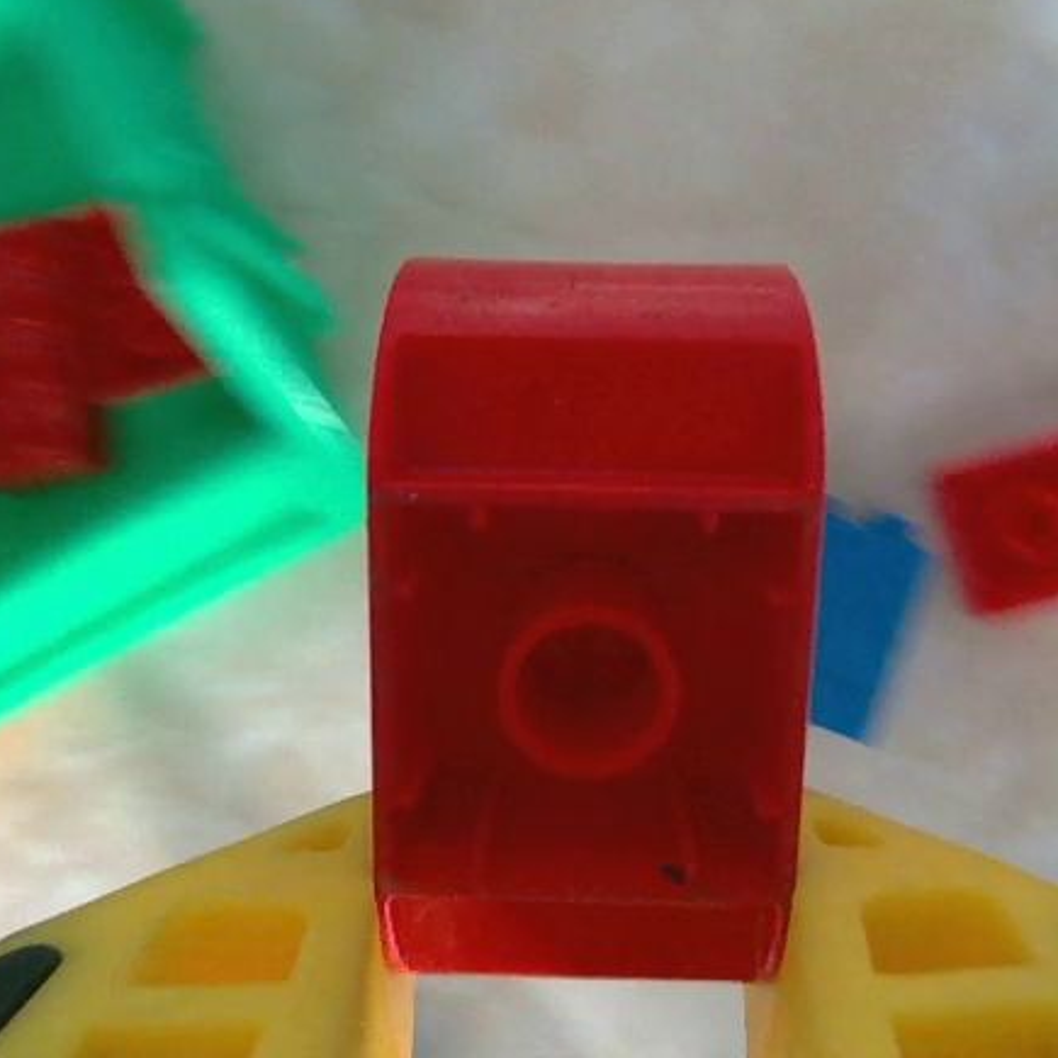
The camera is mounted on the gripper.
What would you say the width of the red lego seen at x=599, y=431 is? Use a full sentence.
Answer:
The true width of the red lego seen at x=599, y=431 is 30 mm.
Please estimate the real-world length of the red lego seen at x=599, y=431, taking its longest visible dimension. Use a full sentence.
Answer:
Along its longest axis, the red lego seen at x=599, y=431 measures 52 mm.
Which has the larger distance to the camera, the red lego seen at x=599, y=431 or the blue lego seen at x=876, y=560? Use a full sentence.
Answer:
Depth comparison of the red lego seen at x=599, y=431 and the blue lego seen at x=876, y=560: the farther is the blue lego.
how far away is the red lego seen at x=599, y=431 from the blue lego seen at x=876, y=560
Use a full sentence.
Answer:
The blue lego seen at x=876, y=560 and the red lego seen at x=599, y=431 are 131 mm apart.
